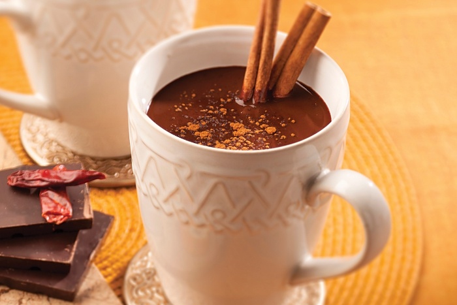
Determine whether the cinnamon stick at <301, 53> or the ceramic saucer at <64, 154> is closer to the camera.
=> The cinnamon stick
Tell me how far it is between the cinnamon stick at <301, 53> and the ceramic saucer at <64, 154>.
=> 157 millimetres
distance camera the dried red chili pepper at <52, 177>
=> 397 millimetres
